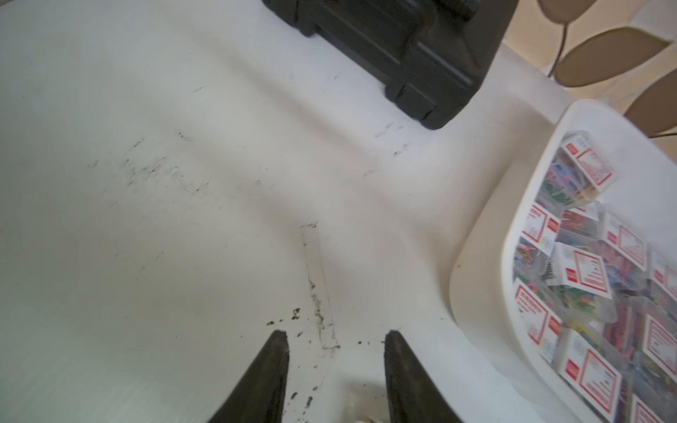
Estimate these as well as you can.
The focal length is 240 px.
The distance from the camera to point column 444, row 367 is 6.9 inches.
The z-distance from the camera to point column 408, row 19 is 8.5 inches.
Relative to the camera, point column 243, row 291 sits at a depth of 6.3 inches.
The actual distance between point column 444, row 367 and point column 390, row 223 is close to 4.3 inches.
